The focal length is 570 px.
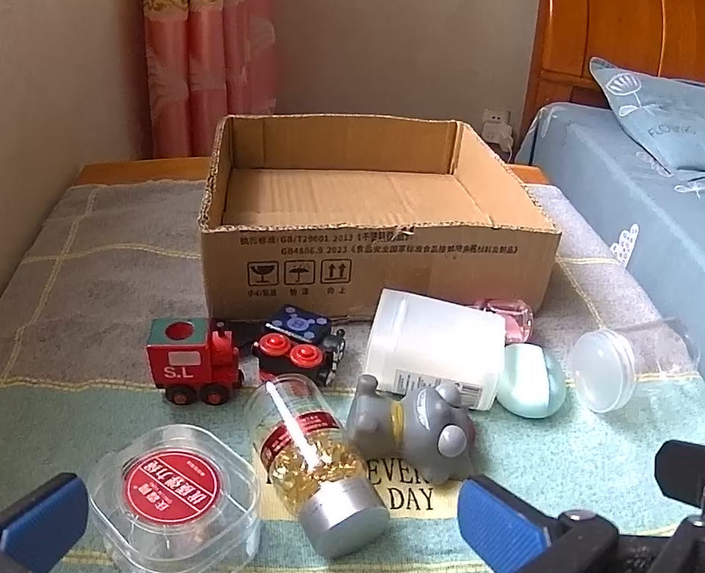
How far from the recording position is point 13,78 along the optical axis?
0.425 metres

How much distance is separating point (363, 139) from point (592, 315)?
0.952ft

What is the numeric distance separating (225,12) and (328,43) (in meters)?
0.657

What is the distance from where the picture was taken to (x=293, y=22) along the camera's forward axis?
140.2 cm

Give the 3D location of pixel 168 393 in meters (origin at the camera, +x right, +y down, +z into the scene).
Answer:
(-0.110, 0.064, 0.325)

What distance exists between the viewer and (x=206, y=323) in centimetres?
32.5

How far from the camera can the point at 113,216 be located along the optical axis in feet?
1.646

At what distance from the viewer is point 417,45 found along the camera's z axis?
1.475 metres

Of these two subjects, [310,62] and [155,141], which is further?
[310,62]

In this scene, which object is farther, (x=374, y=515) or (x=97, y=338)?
(x=97, y=338)

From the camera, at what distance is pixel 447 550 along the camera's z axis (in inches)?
10.46

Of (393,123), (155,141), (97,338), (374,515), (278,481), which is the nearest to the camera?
(374,515)

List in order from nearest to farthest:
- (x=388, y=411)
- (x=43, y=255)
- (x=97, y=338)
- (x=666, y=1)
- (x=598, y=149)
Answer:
1. (x=388, y=411)
2. (x=97, y=338)
3. (x=43, y=255)
4. (x=598, y=149)
5. (x=666, y=1)

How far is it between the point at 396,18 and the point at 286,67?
12.99 inches

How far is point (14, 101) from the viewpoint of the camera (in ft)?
1.421

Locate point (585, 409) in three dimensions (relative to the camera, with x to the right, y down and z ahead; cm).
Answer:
(16.1, 7.9, 35.8)

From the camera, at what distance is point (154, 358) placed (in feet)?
1.011

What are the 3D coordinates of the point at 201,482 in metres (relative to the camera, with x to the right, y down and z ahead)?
(-0.068, 0.089, 0.241)

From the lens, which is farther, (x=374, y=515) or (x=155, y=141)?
(x=155, y=141)

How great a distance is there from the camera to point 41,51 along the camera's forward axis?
0.482 meters

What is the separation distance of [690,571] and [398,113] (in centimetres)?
160.5

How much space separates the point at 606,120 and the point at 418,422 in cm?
130.0

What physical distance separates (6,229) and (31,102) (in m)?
0.139
